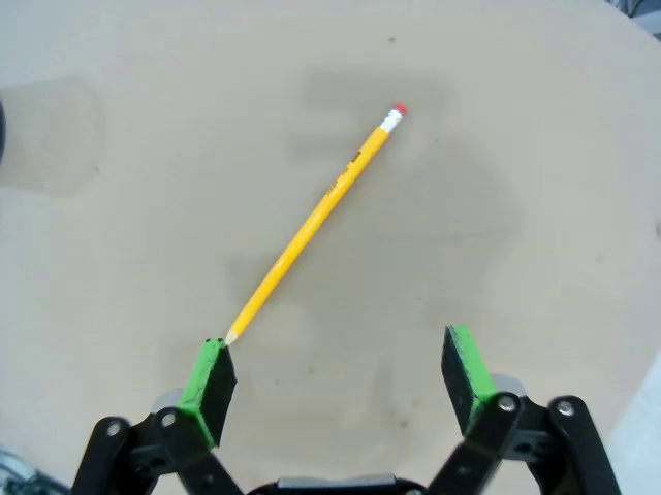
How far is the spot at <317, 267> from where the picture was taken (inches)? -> Roughly 8.6in.
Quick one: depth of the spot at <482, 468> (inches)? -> It's about 2.7in away.
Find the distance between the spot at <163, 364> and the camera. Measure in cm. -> The depth is 24.1cm.
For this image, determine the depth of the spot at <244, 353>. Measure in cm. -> Somewhere near 23.6cm.
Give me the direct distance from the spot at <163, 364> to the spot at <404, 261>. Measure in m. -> About 0.181m, straight-line.
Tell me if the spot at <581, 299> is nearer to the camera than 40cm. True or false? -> True
